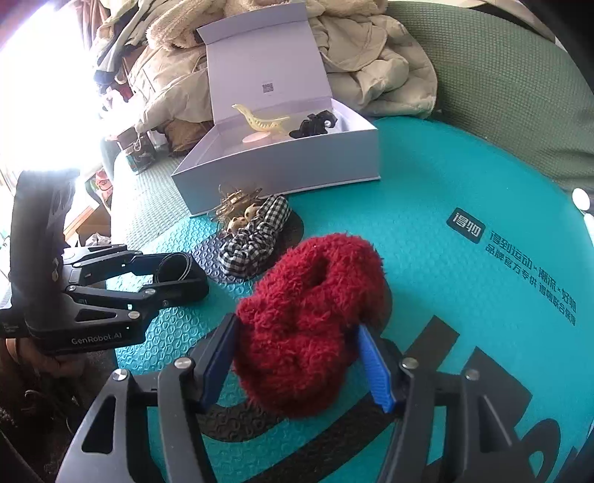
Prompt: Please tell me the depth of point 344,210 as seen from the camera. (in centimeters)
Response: Around 21.6 cm.

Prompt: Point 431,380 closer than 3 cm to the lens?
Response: No

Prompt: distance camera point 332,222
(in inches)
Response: The camera is 8.2 in from point 332,222.

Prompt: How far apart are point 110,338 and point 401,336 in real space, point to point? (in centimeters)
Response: Estimated: 17.6 cm.

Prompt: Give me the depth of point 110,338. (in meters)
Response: About 0.088 m from the camera.

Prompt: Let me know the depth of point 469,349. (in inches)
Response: The depth is 4.3 in.

